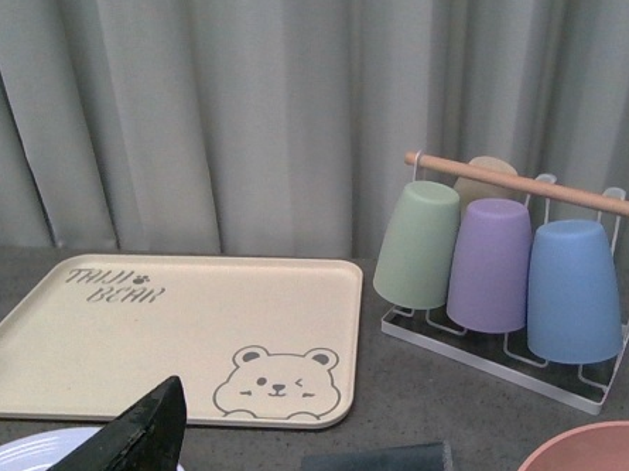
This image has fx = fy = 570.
Is the pink bowl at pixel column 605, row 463 positioned to the left or right of the gripper in this frame? Answer in a sentence. -> With the gripper as reference, the pink bowl sits to the right.
Looking at the wrist camera feed, what's the up/down separation between the pink bowl and the gripper's pointing line? I need it in cm. Answer in a sentence. -> The tool-frame vertical offset from the gripper line to the pink bowl comes out to 22.7 centimeters down.
Determine if the end effector, advanced 30 centimeters along its pointing direction, would still be short of the pink bowl. (yes/no) -> no
